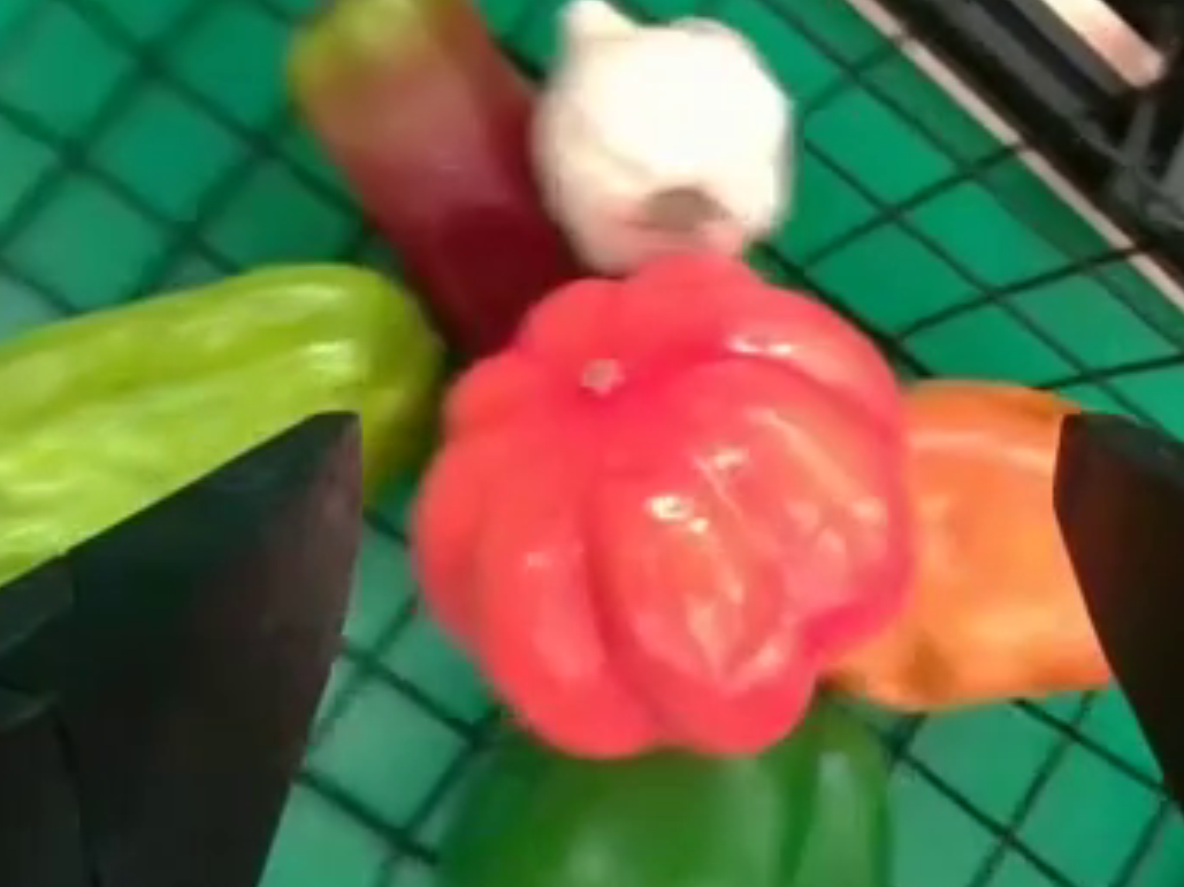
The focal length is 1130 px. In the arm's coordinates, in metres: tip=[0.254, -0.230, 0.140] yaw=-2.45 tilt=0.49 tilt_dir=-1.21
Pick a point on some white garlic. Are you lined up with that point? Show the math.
White garlic: at (664, 136)
Going straight down, the gripper lands at: (660, 456)
Offset right in the image ~ 0.009 m
Offset up in the image ~ 0.053 m
Image right, in the arm's axes = (cos(yaw), sin(yaw)) = (cos(-2.45), sin(-2.45)) = (-0.770, -0.638)
Image up, in the arm's axes = (-sin(yaw), cos(yaw)) = (0.638, -0.770)
Move = offset right * image right + offset up * image up = 0.009 * (-0.770, -0.638) + 0.053 * (0.638, -0.770) = (0.027, -0.047) m
New position = tip + move = (0.254, -0.230) + (0.027, -0.047) = (0.281, -0.277) m
Length of the move = sqrt(0.027**2 + (-0.047)**2) = 0.054 m
Lined up (within 0.02 m)? 0.054 >= 0.02, so no
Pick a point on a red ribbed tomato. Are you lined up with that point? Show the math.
Red ribbed tomato: at (657, 498)
Going straight down, the gripper lands at: (660, 456)
Offset right in the image ~ 0.000 m
Offset up in the image ~ -0.005 m
Image right, in the arm's axes = (cos(yaw), sin(yaw)) = (cos(-2.45), sin(-2.45)) = (-0.770, -0.638)
Image up, in the arm's axes = (-sin(yaw), cos(yaw)) = (0.638, -0.770)
Move = offset right * image right + offset up * image up = 0.000 * (-0.770, -0.638) + (-0.005) * (0.638, -0.770) = (-0.003, 0.004) m
New position = tip + move = (0.254, -0.230) + (-0.003, 0.004) = (0.251, -0.226) m
Length of the move = sqrt((-0.003)**2 + 0.004**2) = 0.005 m
Lined up (within 0.02 m)? 0.005 < 0.02, so yes
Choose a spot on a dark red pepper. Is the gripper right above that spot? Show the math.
Dark red pepper: at (412, 136)
Going straight down, the gripper lands at: (660, 456)
Offset right in the image ~ -0.034 m
Offset up in the image ~ 0.056 m
Image right, in the arm's axes = (cos(yaw), sin(yaw)) = (cos(-2.45), sin(-2.45)) = (-0.770, -0.638)
Image up, in the arm's axes = (-sin(yaw), cos(yaw)) = (0.638, -0.770)
Move = offset right * image right + offset up * image up = -0.034 * (-0.770, -0.638) + 0.056 * (0.638, -0.770) = (0.062, -0.021) m
New position = tip + move = (0.254, -0.230) + (0.062, -0.021) = (0.316, -0.251) m
Length of the move = sqrt(0.062**2 + (-0.021)**2) = 0.065 m
Lined up (within 0.02 m)? 0.065 >= 0.02, so no
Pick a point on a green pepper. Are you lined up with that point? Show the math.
Green pepper: at (674, 826)
Going straight down, the gripper lands at: (660, 456)
Offset right in the image ~ 0.013 m
Offset up in the image ~ -0.066 m
Image right, in the arm's axes = (cos(yaw), sin(yaw)) = (cos(-2.45), sin(-2.45)) = (-0.770, -0.638)
Image up, in the arm's axes = (-sin(yaw), cos(yaw)) = (0.638, -0.770)
Move = offset right * image right + offset up * image up = 0.013 * (-0.770, -0.638) + (-0.066) * (0.638, -0.770) = (-0.052, 0.043) m
New position = tip + move = (0.254, -0.230) + (-0.052, 0.043) = (0.202, -0.187) m
Length of the move = sqrt((-0.052)**2 + 0.043**2) = 0.067 m
Lined up (within 0.02 m)? 0.067 >= 0.02, so no
